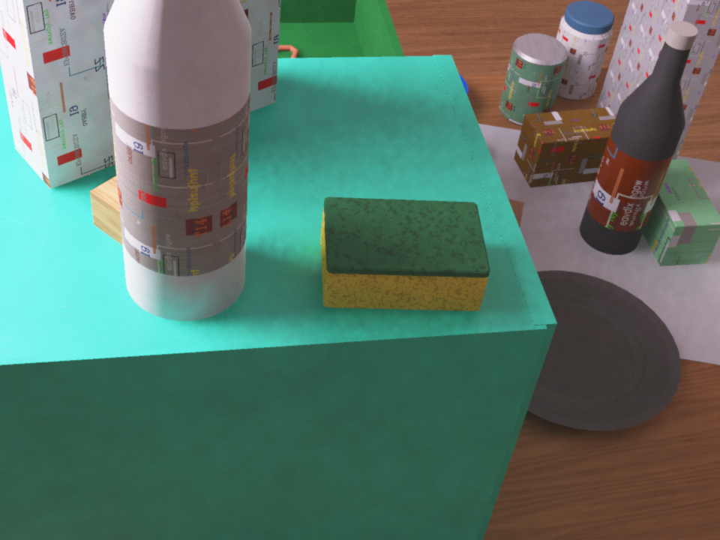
the depth at the box located at 682,220, in cm? Roughly is fine.
126
For this image, determine the depth of the spot at 501,263. [cm] Roughly is fine.
72
Along the optical axis, what's the offset from the sponge located at 403,254 to the spot at 376,65, in cm? Roughly is fine.
21
What is the Euclidean distance between the bottle located at 639,151 and the jar located at 583,47, in cm? Roughly is fine.
32
What's farther from the viewpoint: the jar located at 583,47 or the bottle located at 639,151?
jar
